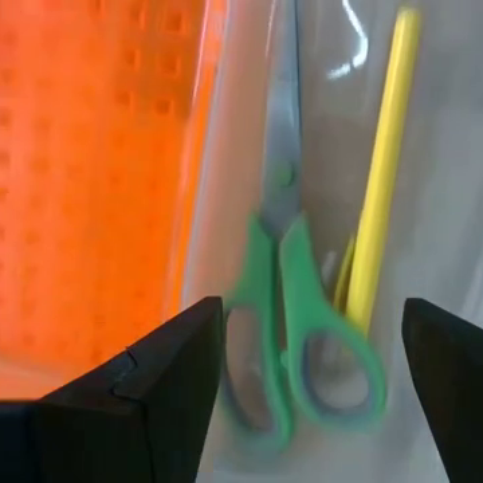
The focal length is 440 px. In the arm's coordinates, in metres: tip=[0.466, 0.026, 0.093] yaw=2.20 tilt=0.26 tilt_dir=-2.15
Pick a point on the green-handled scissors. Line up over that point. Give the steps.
Green-handled scissors: pixel (305, 298)
Where the gripper would land: (322, 274)
Offset right in the image ≈ -0.007 m
Offset up in the image ≈ -0.010 m
Image right, in the arm's axes = (cos(yaw), sin(yaw)) = (cos(2.20), sin(2.20)) = (-0.589, 0.808)
Image up, in the arm's axes = (-sin(yaw), cos(yaw)) = (-0.808, -0.589)
Move = offset right * image right + offset up * image up = -0.007 * (-0.589, 0.808) + (-0.010) * (-0.808, -0.589) = (0.012, 0.000) m
New position = tip + move = (0.466, 0.026) + (0.012, 0.000) = (0.478, 0.026) m
Distance to move = sqrt(0.012^2 + 0.000^2) = 0.012 m
Lined up to begin with (within 0.02 m)? 0.012 < 0.02, so yes
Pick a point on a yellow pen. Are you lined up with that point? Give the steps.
Yellow pen: pixel (381, 160)
Where the gripper would land: (322, 274)
Offset right in the image ≈ 0.023 m
Offset up in the image ≈ 0.045 m
Image right, in the arm's axes = (cos(yaw), sin(yaw)) = (cos(2.20), sin(2.20)) = (-0.589, 0.808)
Image up, in the arm's axes = (-sin(yaw), cos(yaw)) = (-0.808, -0.589)
Move = offset right * image right + offset up * image up = 0.023 * (-0.589, 0.808) + 0.045 * (-0.808, -0.589) = (-0.050, -0.008) m
New position = tip + move = (0.466, 0.026) + (-0.050, -0.008) = (0.416, 0.018) m
Distance to move = sqrt((-0.050)^2 + (-0.008)^2) = 0.051 m
Lined up (within 0.02 m)? 0.051 >= 0.02, so no
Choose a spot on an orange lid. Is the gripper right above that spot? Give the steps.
Orange lid: pixel (50, 188)
Where the gripper would land: (322, 274)
Offset right in the image ≈ -0.119 m
Offset up in the image ≈ 0.035 m
Image right, in the arm's axes = (cos(yaw), sin(yaw)) = (cos(2.20), sin(2.20)) = (-0.589, 0.808)
Image up, in the arm's axes = (-sin(yaw), cos(yaw)) = (-0.808, -0.589)
Move = offset right * image right + offset up * image up = -0.119 * (-0.589, 0.808) + 0.035 * (-0.808, -0.589) = (0.042, -0.117) m
New position = tip + move = (0.466, 0.026) + (0.042, -0.117) = (0.508, -0.091) m
Distance to move = sqrt(0.042^2 + (-0.117)^2) = 0.124 m
Lined up (within 0.02 m)? 0.124 >= 0.02, so no
